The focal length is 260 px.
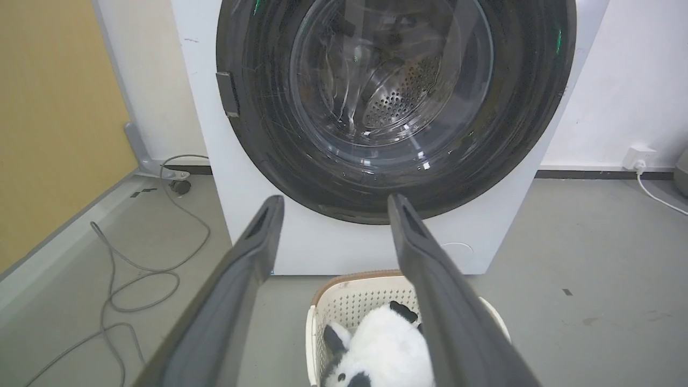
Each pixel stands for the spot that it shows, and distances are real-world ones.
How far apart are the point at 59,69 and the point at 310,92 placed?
2.542 ft

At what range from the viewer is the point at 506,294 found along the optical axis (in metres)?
0.644

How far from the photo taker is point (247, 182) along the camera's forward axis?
1.623 feet

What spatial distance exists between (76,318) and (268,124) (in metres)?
0.655

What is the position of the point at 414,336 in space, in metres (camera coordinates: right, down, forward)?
(0.121, 0.250, 0.435)

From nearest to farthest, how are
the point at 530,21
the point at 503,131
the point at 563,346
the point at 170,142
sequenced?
the point at 530,21
the point at 503,131
the point at 563,346
the point at 170,142

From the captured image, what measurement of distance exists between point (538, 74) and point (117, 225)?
3.794ft

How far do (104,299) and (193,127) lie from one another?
62.1 cm

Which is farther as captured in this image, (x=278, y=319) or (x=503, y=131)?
(x=278, y=319)

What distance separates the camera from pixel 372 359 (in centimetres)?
41.1

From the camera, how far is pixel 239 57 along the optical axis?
1.149ft

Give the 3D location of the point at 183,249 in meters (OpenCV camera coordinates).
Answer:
(-0.460, 0.181, 0.752)

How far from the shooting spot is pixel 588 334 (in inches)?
21.98

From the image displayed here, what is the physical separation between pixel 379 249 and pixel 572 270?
1.890 ft

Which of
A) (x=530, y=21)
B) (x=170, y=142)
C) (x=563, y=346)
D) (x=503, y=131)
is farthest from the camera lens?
(x=170, y=142)

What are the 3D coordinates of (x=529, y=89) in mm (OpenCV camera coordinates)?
(281, -147, 384)

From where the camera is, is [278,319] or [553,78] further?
[278,319]

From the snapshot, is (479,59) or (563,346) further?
(563,346)

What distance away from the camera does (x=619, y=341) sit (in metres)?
0.540

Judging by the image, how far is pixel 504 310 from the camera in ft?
1.980

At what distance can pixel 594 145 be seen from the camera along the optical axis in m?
1.027

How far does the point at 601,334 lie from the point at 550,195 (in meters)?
0.589

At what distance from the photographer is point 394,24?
403mm
